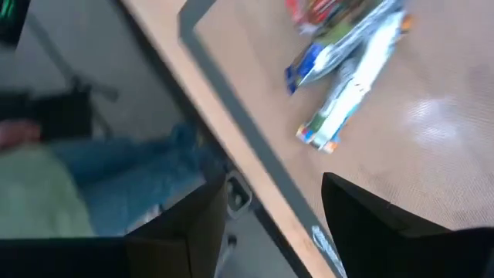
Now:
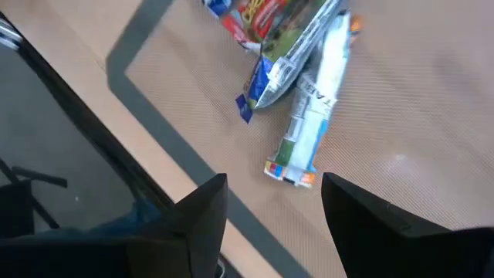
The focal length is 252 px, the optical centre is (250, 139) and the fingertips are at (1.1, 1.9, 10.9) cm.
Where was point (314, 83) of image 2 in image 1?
[354, 71]
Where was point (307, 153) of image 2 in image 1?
[334, 127]
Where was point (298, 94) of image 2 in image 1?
[339, 77]
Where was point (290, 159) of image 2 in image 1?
[319, 129]
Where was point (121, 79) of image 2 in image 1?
[190, 33]
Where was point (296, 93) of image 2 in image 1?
[338, 76]
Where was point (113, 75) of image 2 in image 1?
[183, 28]
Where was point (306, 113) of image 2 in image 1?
[340, 96]
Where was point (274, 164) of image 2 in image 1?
[306, 129]
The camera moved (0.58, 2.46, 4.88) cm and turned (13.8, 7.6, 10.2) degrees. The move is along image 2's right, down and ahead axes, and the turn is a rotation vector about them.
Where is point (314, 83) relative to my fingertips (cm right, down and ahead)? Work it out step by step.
Match in image 1: (354, 71)
Lens distortion: small
Without the rotation = (354, 71) rotated by (-13.8, -7.6, -10.2) degrees = (306, 122)
Disparity in y = 122 - 83 = 39 px
Pixels from centre = 122 - 139 = -17 px
Depth = (focal length · move down - pixels from centre · move ahead) / disparity = (252 · 2.46 - (-17) · 4.88) / 39 = (619.92 - (-82.96)) / 39 = 702.88 / 39 = 18.0 cm
Right of the camera = (x - centre x) · depth / focal length = (314 - 250) · 18.0 / 252 = 4.6 cm
Down from the camera = (y - centre y) · depth / focal length = (83 - 139) · 18.0 / 252 = -4.0 cm
From the fingertips = (right, down, depth) - fingertips = (4.6, -4.0, 18.0) - (1.1, 1.9, 10.9) = (3.5, -5.9, 7.1) cm
Between the fingers? no
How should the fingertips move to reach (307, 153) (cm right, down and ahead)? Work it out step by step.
Match in image 1: (334, 127)
Lens distortion: small
Without the rotation = (334, 127) rotated by (-13.8, -7.6, -10.2) degrees = (301, 176)
Disparity in y = 176 - 153 = 23 px
Pixels from centre = 176 - 139 = 37 px
Depth = (focal length · move down - pixels from centre · move ahead) / disparity = (252 · 2.46 - 37 · 4.88) / 23 = (619.92 - 180.56) / 23 = 439.36 / 23 = 19.1 cm
Right of the camera = (x - centre x) · depth / focal length = (307 - 250) · 19.1 / 252 = 4.3 cm
Down from the camera = (y - centre y) · depth / focal length = (153 - 139) · 19.1 / 252 = 1.1 cm
From the fingertips = (right, down, depth) - fingertips = (4.3, 1.1, 19.1) - (1.1, 1.9, 10.9) = (3.2, -0.8, 8.2) cm
Between the fingers? no
